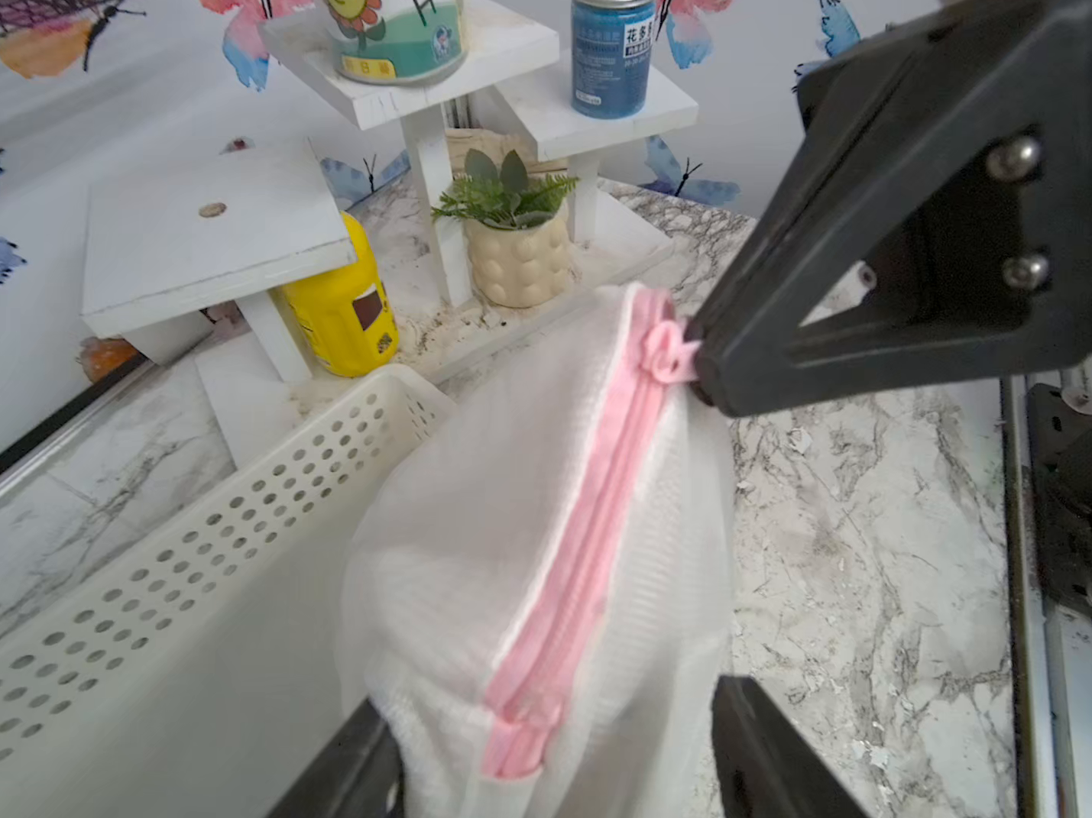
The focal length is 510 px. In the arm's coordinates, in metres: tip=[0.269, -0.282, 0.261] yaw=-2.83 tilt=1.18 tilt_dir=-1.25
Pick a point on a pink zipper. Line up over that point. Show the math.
Pink zipper: at (587, 526)
Where the gripper would land: (566, 698)
Error right in the picture: about 0.004 m
Error up in the picture: about 0.019 m
Picture right, in the arm's axes = (cos(yaw), sin(yaw)) = (cos(-2.83), sin(-2.83)) = (-0.952, -0.307)
Picture up, in the arm's axes = (-sin(yaw), cos(yaw)) = (0.307, -0.952)
Move = error right * picture right + error up * picture up = 0.004 * (-0.952, -0.307) + 0.019 * (0.307, -0.952) = (0.002, -0.019) m
Target = tip + move = (0.269, -0.282) + (0.002, -0.019) = (0.271, -0.301) m
Length of the move = sqrt(0.002^2 + (-0.019)^2) = 0.019 m
Lined up before the move (within 0.02 m)? 0.019 < 0.02, so yes
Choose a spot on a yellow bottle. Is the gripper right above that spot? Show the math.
Yellow bottle: at (342, 312)
Where the gripper would land: (566, 698)
Error right in the picture: about -0.175 m
Error up in the picture: about 0.286 m
Picture right, in the arm's axes = (cos(yaw), sin(yaw)) = (cos(-2.83), sin(-2.83)) = (-0.952, -0.307)
Picture up, in the arm's axes = (-sin(yaw), cos(yaw)) = (0.307, -0.952)
Move = error right * picture right + error up * picture up = -0.175 * (-0.952, -0.307) + 0.286 * (0.307, -0.952) = (0.254, -0.219) m
Target = tip + move = (0.269, -0.282) + (0.254, -0.219) = (0.523, -0.501) m
Length of the move = sqrt(0.254^2 + (-0.219)^2) = 0.335 m
Lined up (within 0.02 m)? 0.335 >= 0.02, so no
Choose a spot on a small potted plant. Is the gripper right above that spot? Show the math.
Small potted plant: at (514, 251)
Where the gripper would land: (566, 698)
Error right in the picture: about -0.047 m
Error up in the picture: about 0.371 m
Picture right, in the arm's axes = (cos(yaw), sin(yaw)) = (cos(-2.83), sin(-2.83)) = (-0.952, -0.307)
Picture up, in the arm's axes = (-sin(yaw), cos(yaw)) = (0.307, -0.952)
Move = error right * picture right + error up * picture up = -0.047 * (-0.952, -0.307) + 0.371 * (0.307, -0.952) = (0.159, -0.339) m
Target = tip + move = (0.269, -0.282) + (0.159, -0.339) = (0.428, -0.621) m
Length of the move = sqrt(0.159^2 + (-0.339)^2) = 0.374 m
Lined up (within 0.02 m)? 0.374 >= 0.02, so no
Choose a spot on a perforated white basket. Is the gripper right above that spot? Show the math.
Perforated white basket: at (144, 614)
Where the gripper would land: (566, 698)
Error right in the picture: about -0.254 m
Error up in the picture: about 0.088 m
Picture right, in the arm's axes = (cos(yaw), sin(yaw)) = (cos(-2.83), sin(-2.83)) = (-0.952, -0.307)
Picture up, in the arm's axes = (-sin(yaw), cos(yaw)) = (0.307, -0.952)
Move = error right * picture right + error up * picture up = -0.254 * (-0.952, -0.307) + 0.088 * (0.307, -0.952) = (0.269, -0.006) m
Target = tip + move = (0.269, -0.282) + (0.269, -0.006) = (0.538, -0.288) m
Length of the move = sqrt(0.269^2 + (-0.006)^2) = 0.269 m
Lined up (within 0.02 m)? 0.269 >= 0.02, so no
